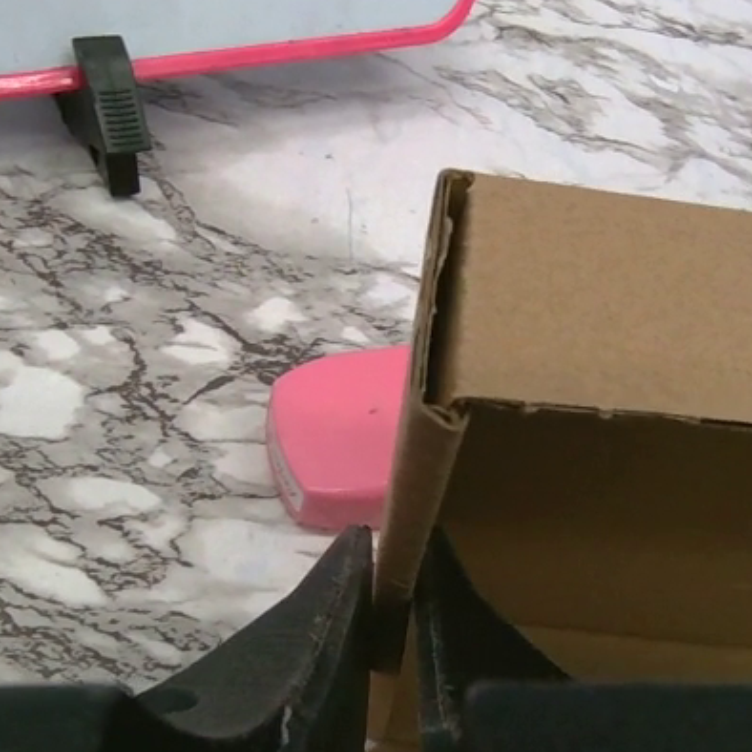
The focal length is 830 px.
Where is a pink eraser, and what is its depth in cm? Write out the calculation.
Location: (338, 396)
Opposite edges: (313, 528), (345, 353)
Size in the image = sqrt((345 - 313)^2 + (528 - 353)^2) = 178 px
True size ≈ 4.4 cm
Depth = focal length * true size / size in the image = 830 * 4.4 / 178 = 20.5 cm
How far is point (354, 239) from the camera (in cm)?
26.1
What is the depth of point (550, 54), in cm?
35.2
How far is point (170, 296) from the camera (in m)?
0.229
